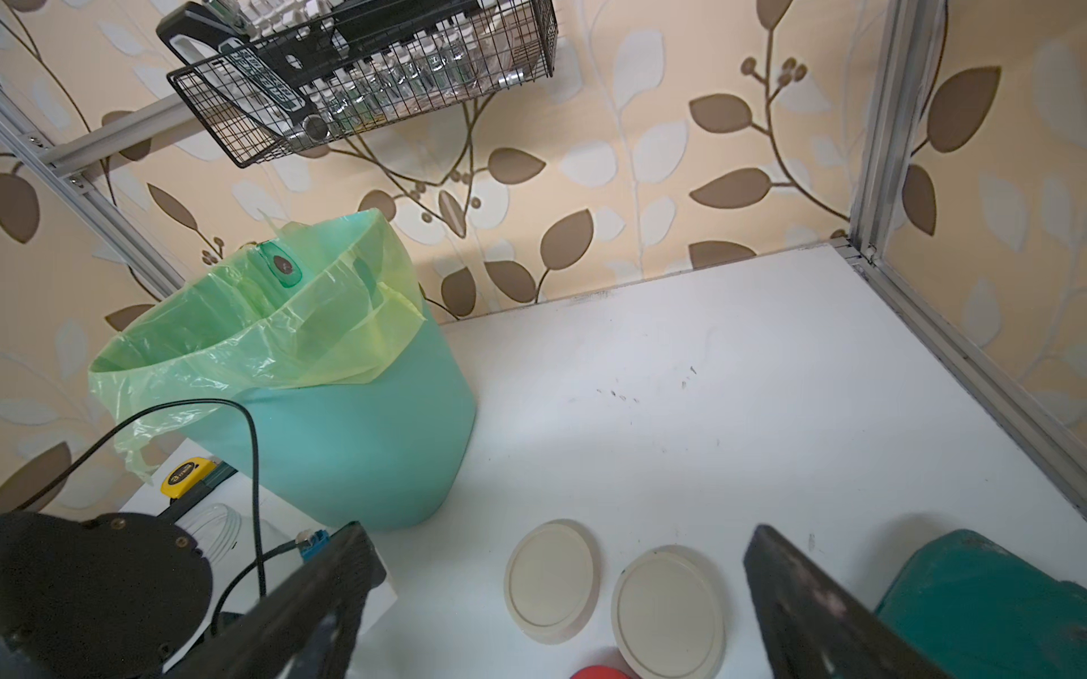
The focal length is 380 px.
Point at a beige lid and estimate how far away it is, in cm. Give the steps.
Location: (666, 606)
Opposite edges: (612, 614), (722, 614)
Apparent span = 722 - 612 = 110 px
True span ≈ 8.0 cm
Depth = focal length × true span / apparent span = 380 × 8.0 / 110 = 27.6 cm
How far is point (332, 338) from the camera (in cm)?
28.2
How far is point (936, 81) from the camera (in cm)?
37.2
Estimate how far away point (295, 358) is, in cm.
26.2
